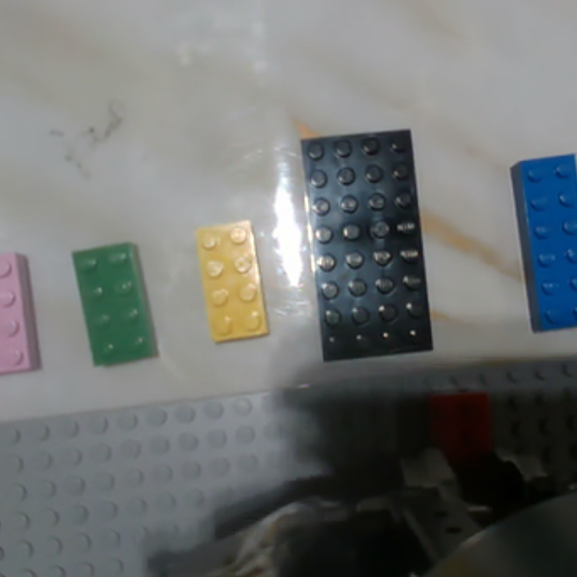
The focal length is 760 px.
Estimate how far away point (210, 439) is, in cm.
21.7
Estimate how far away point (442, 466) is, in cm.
21.4
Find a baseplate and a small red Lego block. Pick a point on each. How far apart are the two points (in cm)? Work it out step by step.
Baseplate: pixel (24, 510), depth ≈ 21.4 cm
Small red Lego block: pixel (461, 417), depth ≈ 21.8 cm
Offset across the image ≈ 12.5 cm
Depth offset = 21.8 - 21.4 = 0.4 cm
Distance = sqrt(offset across the image^2 + depth offset^2) = sqrt(12.5^2 + 0.4^2) = 12.5 cm
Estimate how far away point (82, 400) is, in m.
0.217
